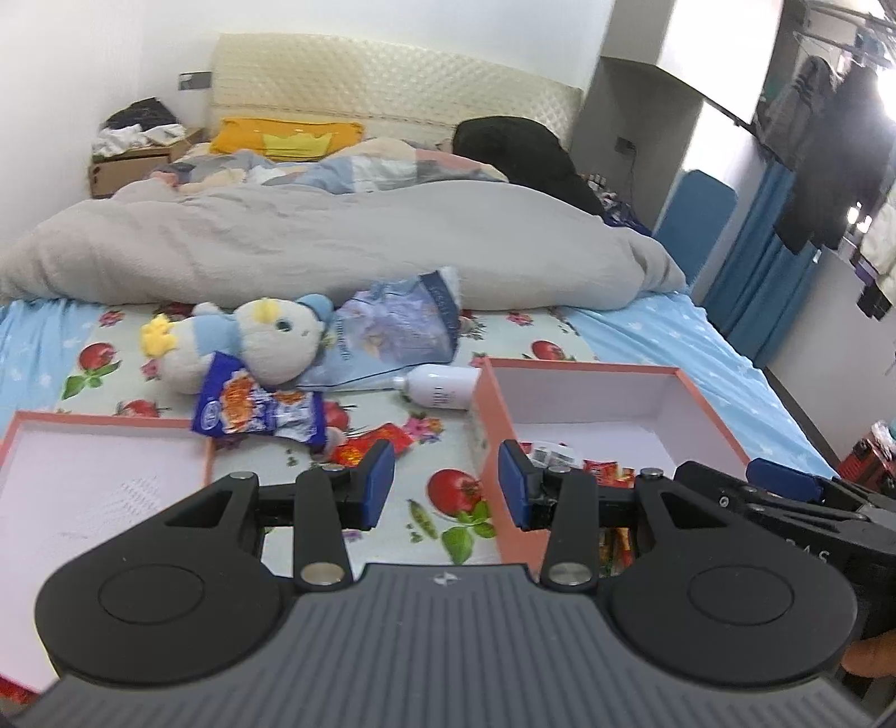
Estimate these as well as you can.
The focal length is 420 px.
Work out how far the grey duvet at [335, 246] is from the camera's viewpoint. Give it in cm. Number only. 74.5
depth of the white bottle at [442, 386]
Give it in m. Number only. 0.562
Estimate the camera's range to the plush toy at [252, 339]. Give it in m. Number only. 0.493
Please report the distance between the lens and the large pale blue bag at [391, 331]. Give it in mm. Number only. 596
